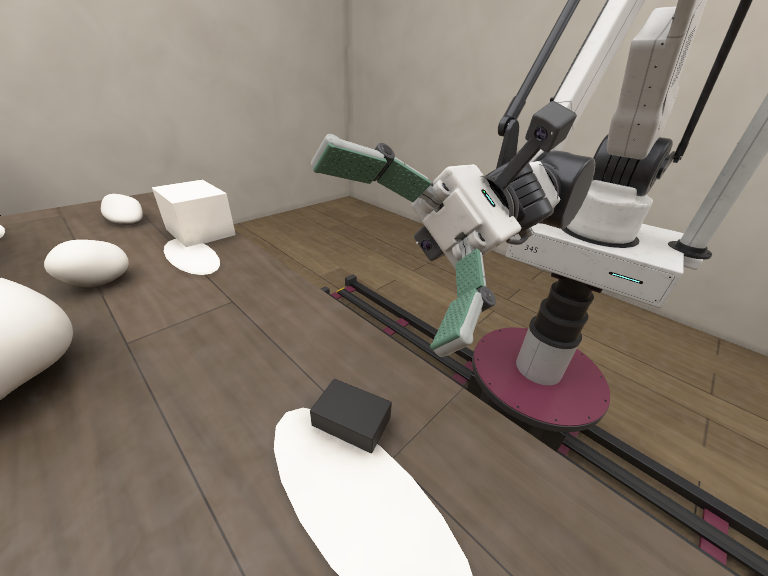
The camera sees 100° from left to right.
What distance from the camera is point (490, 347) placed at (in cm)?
129.0

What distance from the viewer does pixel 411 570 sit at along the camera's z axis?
30.7 cm

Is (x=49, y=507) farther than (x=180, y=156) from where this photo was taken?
No

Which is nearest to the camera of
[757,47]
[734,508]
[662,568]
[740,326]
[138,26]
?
[662,568]

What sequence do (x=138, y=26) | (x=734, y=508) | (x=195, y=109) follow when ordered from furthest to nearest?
1. (x=195, y=109)
2. (x=138, y=26)
3. (x=734, y=508)

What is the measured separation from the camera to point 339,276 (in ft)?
7.167

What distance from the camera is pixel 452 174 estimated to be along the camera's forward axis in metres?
0.266

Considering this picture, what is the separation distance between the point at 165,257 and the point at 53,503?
0.570 meters

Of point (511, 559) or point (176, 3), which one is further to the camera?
point (176, 3)

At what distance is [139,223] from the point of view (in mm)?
951

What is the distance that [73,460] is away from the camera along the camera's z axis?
38.1cm

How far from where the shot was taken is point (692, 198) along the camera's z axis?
169.1 cm

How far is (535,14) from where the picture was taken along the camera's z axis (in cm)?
187.2

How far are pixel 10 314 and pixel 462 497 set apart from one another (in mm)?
582

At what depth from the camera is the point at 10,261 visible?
74.3 cm

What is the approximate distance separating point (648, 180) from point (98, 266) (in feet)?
3.854

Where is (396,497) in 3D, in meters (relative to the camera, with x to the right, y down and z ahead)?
(0.014, 0.233, 0.360)

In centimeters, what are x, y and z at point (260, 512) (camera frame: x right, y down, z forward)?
(-13.2, 23.9, 34.5)

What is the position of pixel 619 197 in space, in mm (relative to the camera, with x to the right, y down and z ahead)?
(559, -215, 769)

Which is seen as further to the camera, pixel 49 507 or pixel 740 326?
pixel 740 326

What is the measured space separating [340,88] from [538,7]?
1761 mm

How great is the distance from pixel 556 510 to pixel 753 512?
1.336 metres

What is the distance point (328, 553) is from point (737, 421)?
1883mm
